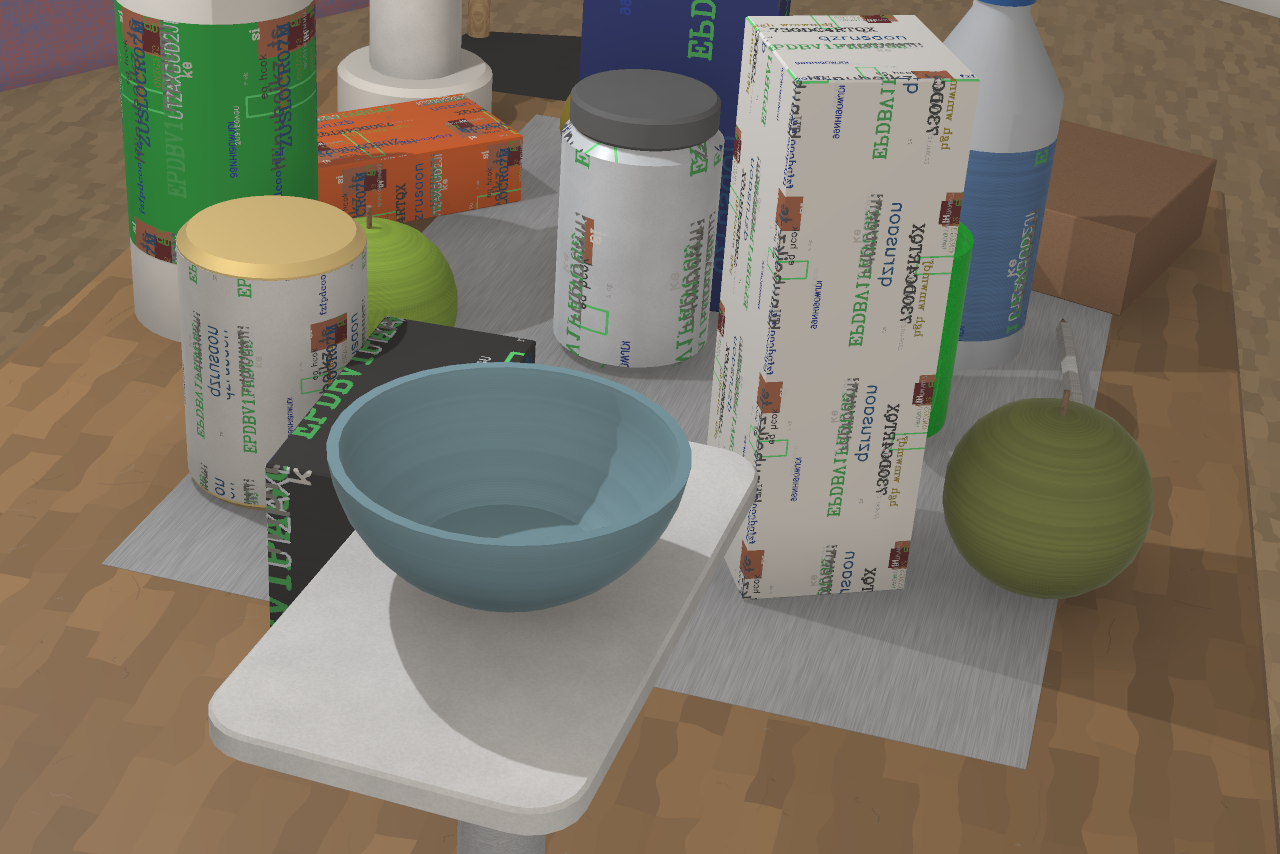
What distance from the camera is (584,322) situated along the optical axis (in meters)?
0.94

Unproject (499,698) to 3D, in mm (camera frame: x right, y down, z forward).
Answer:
(-33, 64, 482)

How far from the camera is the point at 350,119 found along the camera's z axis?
110.1 centimetres

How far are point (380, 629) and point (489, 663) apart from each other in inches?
1.18

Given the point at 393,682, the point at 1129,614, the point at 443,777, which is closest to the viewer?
the point at 443,777

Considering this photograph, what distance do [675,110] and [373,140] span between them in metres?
0.24

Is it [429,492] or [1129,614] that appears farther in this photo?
[1129,614]

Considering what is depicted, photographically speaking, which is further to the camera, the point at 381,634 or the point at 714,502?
the point at 714,502

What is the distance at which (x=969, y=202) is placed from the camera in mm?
933

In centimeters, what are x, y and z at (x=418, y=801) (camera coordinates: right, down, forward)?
(-4.9, 8.4, 45.5)

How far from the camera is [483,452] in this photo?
55.3 centimetres

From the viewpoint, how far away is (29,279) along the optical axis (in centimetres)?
295.1

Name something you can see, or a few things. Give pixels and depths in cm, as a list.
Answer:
- box (836, 291): 73.1 cm
- bowl (508, 481): 55.3 cm

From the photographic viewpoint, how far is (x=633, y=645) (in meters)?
0.50

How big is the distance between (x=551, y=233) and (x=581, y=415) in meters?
0.54

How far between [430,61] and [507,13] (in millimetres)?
3042

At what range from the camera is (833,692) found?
74.3cm

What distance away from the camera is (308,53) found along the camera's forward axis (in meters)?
0.91
